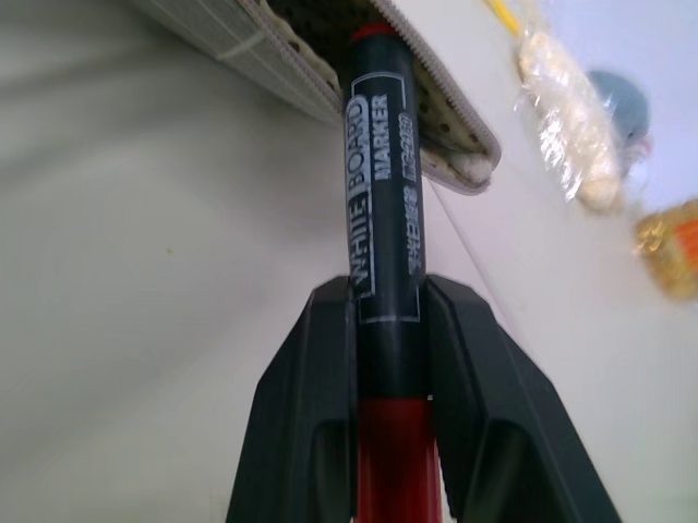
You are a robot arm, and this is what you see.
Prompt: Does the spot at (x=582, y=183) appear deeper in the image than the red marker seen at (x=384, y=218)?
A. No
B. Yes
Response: B

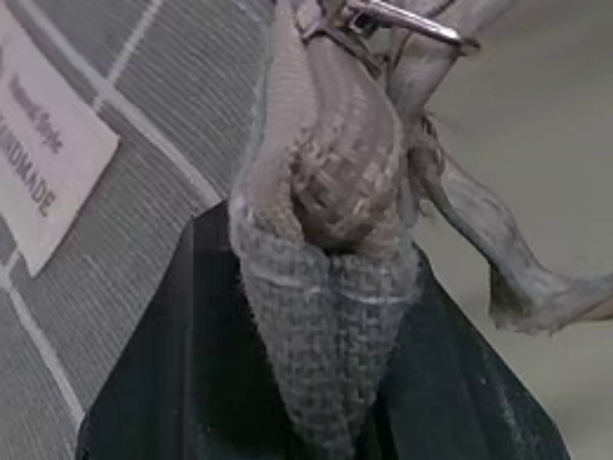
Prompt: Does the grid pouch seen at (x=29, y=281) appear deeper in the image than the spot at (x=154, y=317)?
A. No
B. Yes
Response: B

